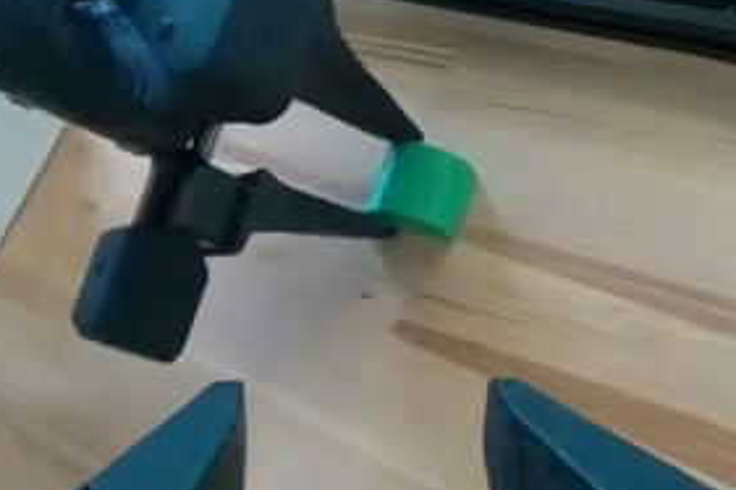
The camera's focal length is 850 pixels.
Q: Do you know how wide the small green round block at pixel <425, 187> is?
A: 1.4 inches
